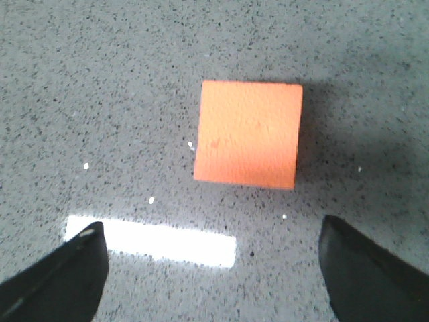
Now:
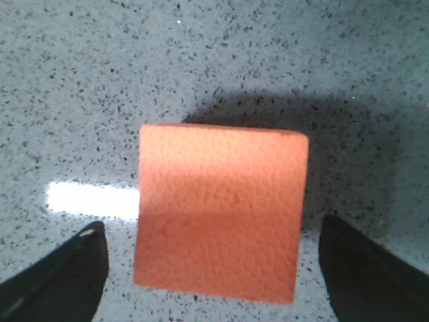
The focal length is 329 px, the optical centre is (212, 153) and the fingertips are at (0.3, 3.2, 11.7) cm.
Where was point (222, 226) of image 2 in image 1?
[250, 140]
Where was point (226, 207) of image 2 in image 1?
[253, 129]
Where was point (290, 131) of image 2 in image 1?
[291, 83]
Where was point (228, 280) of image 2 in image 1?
[253, 173]
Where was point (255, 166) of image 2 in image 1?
[270, 103]
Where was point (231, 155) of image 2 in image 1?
[256, 97]
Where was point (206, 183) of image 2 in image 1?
[241, 115]
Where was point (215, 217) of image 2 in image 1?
[245, 135]
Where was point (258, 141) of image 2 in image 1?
[272, 88]
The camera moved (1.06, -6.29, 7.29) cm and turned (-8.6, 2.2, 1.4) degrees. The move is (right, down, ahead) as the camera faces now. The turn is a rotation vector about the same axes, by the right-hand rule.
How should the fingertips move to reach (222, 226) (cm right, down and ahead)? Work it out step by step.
In image 1: (250, 140)
Lens distortion: small
Without the rotation = (250, 140) rotated by (8.6, -2.2, -1.4) degrees = (237, 89)
Shift in y = 89 − 226 = -137 px
Pixels from centre = 89 − 153 = -64 px
Depth = (focal length × move down − pixels from centre × move ahead) / shift = (329 × (-6.29) − (-64) × 7.29) / (-137) = (-2069.41 − (-466.56)) / (-137) = -1602.85 / (-137) = 11.7 cm
Right of the camera = (x − centre x) × depth / focal length = (222 − 212) × 11.7 / 329 = 0.4 cm
Down from the camera = (y − centre y) × depth / focal length = (226 − 153) × 11.7 / 329 = 2.6 cm
Offset = (right, down, depth) − fingertips = (0.4, 2.6, 11.7) − (0.3, 3.2, 11.7) = (0.1, -0.6, 0.0) cm
Would closing now pinch that exact spot? yes
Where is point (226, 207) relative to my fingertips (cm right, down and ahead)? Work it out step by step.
In image 1: (253, 129)
Lens distortion: small
Without the rotation = (253, 129) rotated by (8.6, -2.2, -1.4) degrees = (240, 78)
Shift in y = 78 − 207 = -129 px
Pixels from centre = 78 − 153 = -75 px
Depth = (focal length × move down − pixels from centre × move ahead) / shift = (329 × (-6.29) − (-75) × 7.29) / (-129) = (-2069.41 − (-546.75)) / (-129) = -1522.66 / (-129) = 11.8 cm
Right of the camera = (x − centre x) × depth / focal length = (226 − 212) × 11.8 / 329 = 0.5 cm
Down from the camera = (y − centre y) × depth / focal length = (207 − 153) × 11.8 / 329 = 1.9 cm
Offset = (right, down, depth) − fingertips = (0.5, 1.9, 11.8) − (0.3, 3.2, 11.7) = (0.2, -1.3, 0.1) cm
Would closing now pinch that exact spot? maybe
